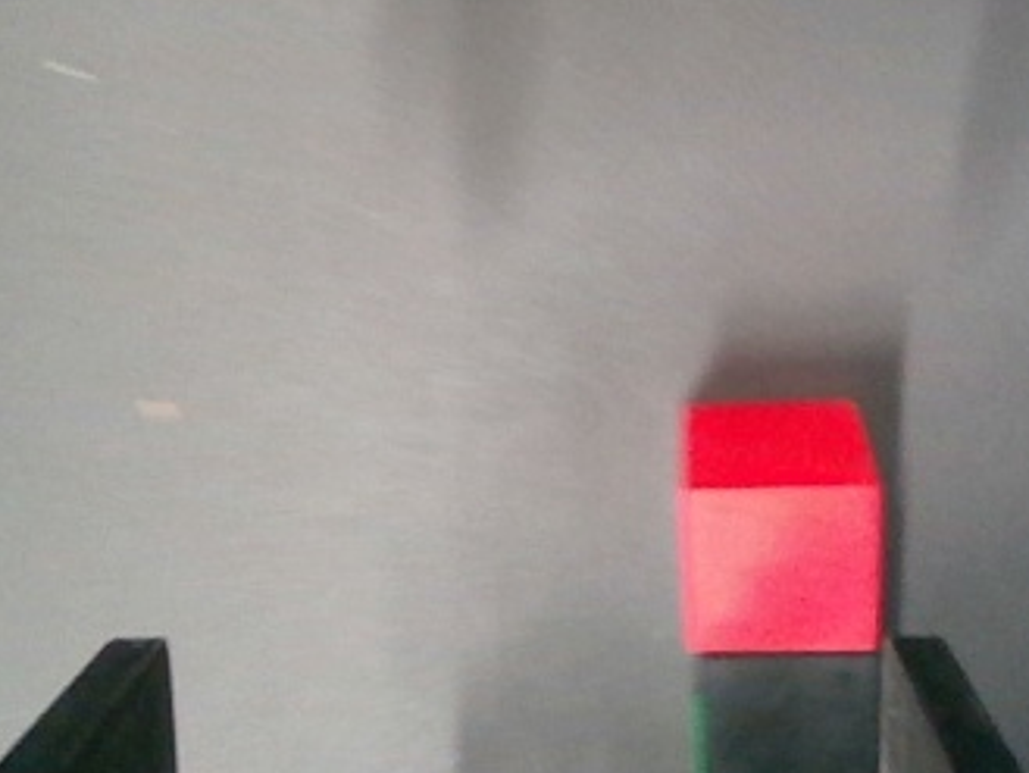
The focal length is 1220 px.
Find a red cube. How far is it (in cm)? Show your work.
Position in the image: (780, 486)
Edges: (680, 527), (883, 527)
Span in pixels = 883 - 680 = 203 px
Real span ≈ 3.2 cm
Distance from the camera = focal length · real span / span in pixels = 1220 · 3.2 / 203 = 19.2 cm
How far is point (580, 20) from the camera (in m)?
0.22
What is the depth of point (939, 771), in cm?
12.1
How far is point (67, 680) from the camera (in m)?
0.26
